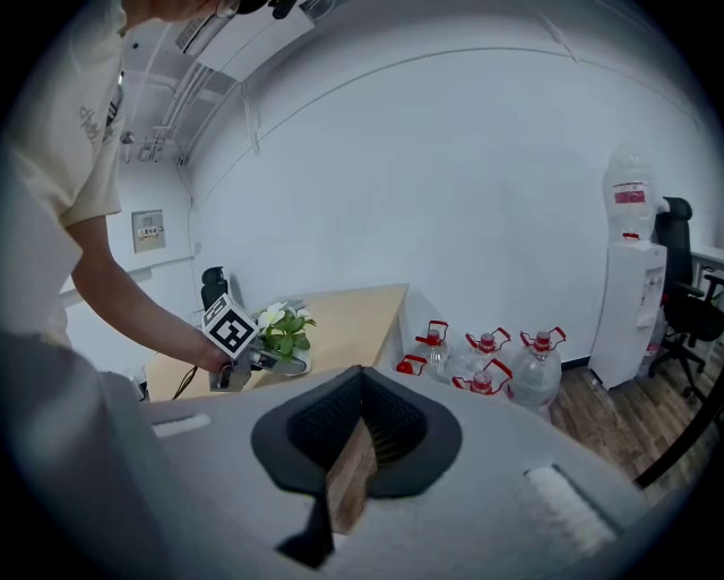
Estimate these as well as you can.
Please report the distance between the lens and the surface at (376, 225). Report lengths in inches. Number only.
=> 35.7
For this image, determine the depth of the surface at (253, 286). Report lengths in inches. Number only.
=> 57.6
Is the surface at (507, 245) nearer than 10 inches to the camera or not? Write 1 for yes and 0 for no.
=> 0
the depth at the surface at (301, 233) in inches? Number only.
=> 43.5
What is the distance between the camera and the surface at (208, 247) in inches? Number only.
=> 66.6
Okay, the surface at (507, 190) versus the surface at (316, 273): which one's closer to the camera?
=> surface at (507, 190)
distance from the surface at (316, 273) to the surface at (507, 190) in inches? Number only.
=> 47.1
